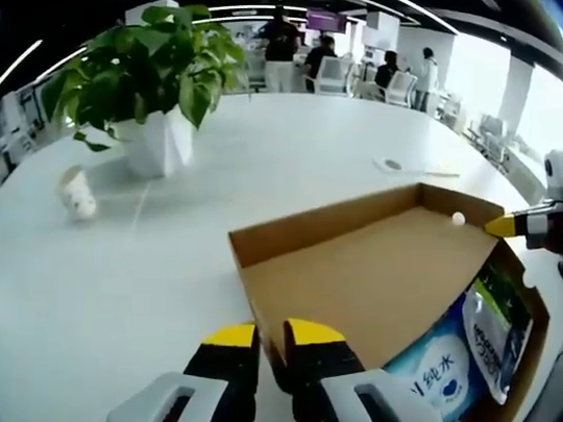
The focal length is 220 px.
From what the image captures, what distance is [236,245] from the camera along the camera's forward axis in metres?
0.205

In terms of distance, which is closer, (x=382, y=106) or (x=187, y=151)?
(x=187, y=151)

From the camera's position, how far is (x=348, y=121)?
24.29 inches

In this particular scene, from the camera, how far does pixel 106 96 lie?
192 millimetres

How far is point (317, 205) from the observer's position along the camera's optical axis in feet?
1.062

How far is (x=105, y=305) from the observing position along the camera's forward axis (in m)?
0.182

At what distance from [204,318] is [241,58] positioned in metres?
0.426

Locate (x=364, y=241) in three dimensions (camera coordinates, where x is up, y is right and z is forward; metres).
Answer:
(-0.033, 0.093, 0.235)

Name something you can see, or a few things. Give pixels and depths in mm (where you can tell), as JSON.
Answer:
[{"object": "blue-and-white pouch", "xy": [442, 368]}, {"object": "small paper cup", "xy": [77, 194]}, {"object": "shoe box", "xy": [517, 388]}, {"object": "potted plant", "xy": [157, 89], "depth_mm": 242}, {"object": "table", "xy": [90, 298]}]

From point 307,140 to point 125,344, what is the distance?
0.498 meters

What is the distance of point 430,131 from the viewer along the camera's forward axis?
695 millimetres

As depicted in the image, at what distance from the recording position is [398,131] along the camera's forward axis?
2.020 ft

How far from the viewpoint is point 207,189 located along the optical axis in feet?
1.118

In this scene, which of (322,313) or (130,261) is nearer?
(322,313)

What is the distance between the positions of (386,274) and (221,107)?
0.694m

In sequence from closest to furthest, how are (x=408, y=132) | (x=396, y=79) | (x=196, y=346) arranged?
(x=196, y=346) → (x=408, y=132) → (x=396, y=79)

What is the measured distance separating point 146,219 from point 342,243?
0.274m

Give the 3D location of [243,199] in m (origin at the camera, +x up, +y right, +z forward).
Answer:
(0.017, -0.056, 0.326)
